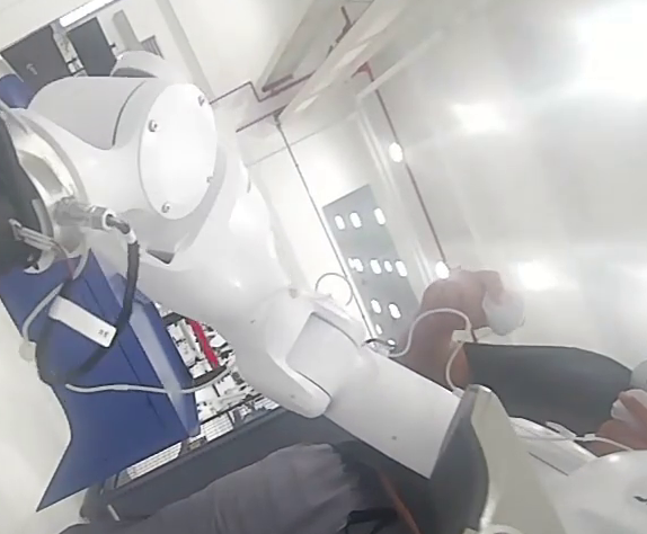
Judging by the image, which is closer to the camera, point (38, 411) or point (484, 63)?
point (38, 411)

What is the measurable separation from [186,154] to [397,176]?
926.5 centimetres

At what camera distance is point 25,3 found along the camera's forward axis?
14.999ft

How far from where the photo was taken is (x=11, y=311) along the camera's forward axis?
720mm

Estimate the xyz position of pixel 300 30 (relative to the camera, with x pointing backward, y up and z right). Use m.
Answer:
(-8.813, 3.494, -0.384)

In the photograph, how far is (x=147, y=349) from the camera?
85.1 centimetres

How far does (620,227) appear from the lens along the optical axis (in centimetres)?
811.5

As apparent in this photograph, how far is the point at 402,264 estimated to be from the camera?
913.5cm

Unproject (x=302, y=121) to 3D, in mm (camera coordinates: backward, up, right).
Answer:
(-9047, 2253, -355)

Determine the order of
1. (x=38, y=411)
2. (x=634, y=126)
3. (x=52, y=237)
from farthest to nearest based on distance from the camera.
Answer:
(x=634, y=126)
(x=38, y=411)
(x=52, y=237)

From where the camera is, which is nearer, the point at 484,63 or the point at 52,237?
the point at 52,237

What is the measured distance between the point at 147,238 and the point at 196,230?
1.34 inches

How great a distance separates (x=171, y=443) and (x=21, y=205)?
0.678m

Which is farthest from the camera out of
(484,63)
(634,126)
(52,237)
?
(484,63)

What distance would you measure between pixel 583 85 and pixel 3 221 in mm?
8652

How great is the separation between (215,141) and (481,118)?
9255mm

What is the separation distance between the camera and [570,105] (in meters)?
8.107

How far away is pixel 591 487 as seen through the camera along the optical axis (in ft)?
1.353

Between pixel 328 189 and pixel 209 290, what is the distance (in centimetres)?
881.6

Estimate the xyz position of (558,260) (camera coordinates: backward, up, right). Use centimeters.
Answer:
(-892.0, 4.2, 340.0)

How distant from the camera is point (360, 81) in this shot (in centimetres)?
962.8

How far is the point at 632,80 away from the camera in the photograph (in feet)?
24.550
